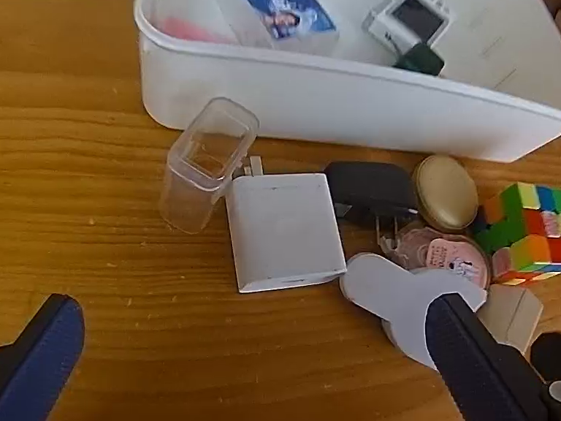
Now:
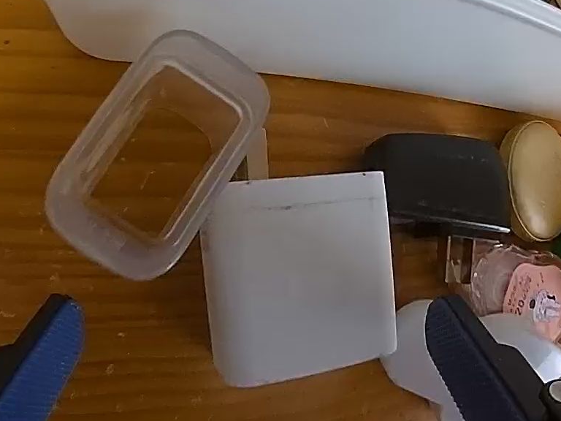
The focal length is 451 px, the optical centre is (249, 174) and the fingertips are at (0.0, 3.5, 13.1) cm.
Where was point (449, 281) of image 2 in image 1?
[384, 247]
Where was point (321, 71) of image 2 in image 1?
[293, 133]
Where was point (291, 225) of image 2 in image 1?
[274, 199]
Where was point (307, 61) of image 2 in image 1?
[286, 126]
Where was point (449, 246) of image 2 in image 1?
[379, 227]
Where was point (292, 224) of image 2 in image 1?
[275, 198]
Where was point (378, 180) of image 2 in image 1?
[322, 177]
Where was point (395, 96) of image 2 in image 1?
[338, 148]
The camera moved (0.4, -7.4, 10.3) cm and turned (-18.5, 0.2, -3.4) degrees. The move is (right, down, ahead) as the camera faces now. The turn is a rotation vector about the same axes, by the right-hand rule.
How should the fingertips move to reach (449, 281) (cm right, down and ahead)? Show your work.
In image 1: (384, 247)
Lens distortion: significant, but it mostly cancels in the depth
Without the rotation = (384, 247) rotated by (18.5, -0.2, 3.4) degrees = (382, 108)
Shift in y = 108 - 281 = -173 px
Pixels from centre = 108 - 174 = -66 px
Depth = (focal length * move down - pixels from centre * move ahead) / shift = (451 * (-7.4) - (-66) * 10.3) / (-173) = (-3337.4 - (-679.8)) / (-173) = -2657.6 / (-173) = 15.4 cm
Right of the camera ~ 7.5 cm
Down from the camera ~ 4.0 cm
From the fingertips = (right, down, depth) - fingertips = (7.5, 4.0, 15.4) - (0.0, 3.5, 13.1) = (7.5, 0.5, 2.3) cm
Is that point where the fingertips would close? no
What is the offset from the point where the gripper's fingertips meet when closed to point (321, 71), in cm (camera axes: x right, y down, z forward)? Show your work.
In image 1: (293, 133)
Lens distortion: small
Without the rotation = (293, 133) rotated by (18.5, -0.2, 3.4) degrees = (302, -21)
Shift in y = -21 - 71 = -92 px
Pixels from centre = -21 - 174 = -195 px
Depth = (focal length * move down - pixels from centre * move ahead) / shift = (451 * (-7.4) - (-195) * 10.3) / (-92) = (-3337.4 - (-2008.5)) / (-92) = -1328.9 / (-92) = 14.4 cm
Right of the camera = (x - centre x) * depth / focal length = (321 - 249) * 14.4 / 451 = 2.3 cm
Down from the camera = (y - centre y) * depth / focal length = (71 - 174) * 14.4 / 451 = -3.3 cm
From the fingertips = (right, down, depth) - fingertips = (2.3, -3.3, 14.4) - (0.0, 3.5, 13.1) = (2.3, -6.8, 1.3) cm
Is that point where the fingertips would close? no
